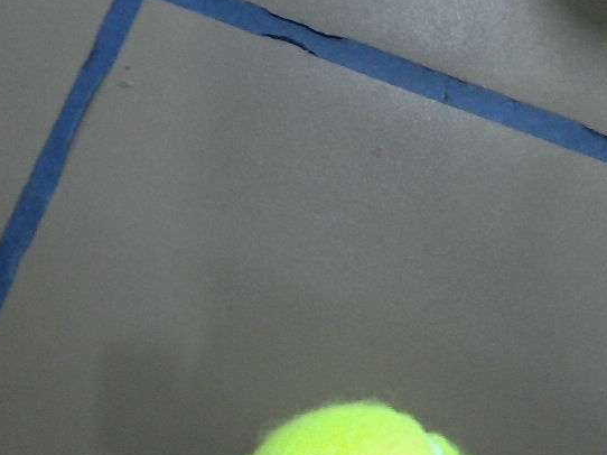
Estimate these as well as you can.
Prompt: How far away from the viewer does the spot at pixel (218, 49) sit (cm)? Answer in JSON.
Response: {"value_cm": 17.9}

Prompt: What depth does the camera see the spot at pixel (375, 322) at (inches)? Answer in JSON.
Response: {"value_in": 6.6}

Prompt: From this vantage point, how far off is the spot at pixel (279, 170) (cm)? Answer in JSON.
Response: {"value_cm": 17.3}

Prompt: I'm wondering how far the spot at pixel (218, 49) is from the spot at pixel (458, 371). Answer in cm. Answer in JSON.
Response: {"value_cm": 13.4}

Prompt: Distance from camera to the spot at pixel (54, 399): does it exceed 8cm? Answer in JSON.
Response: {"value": true}

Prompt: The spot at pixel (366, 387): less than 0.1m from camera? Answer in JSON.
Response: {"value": false}

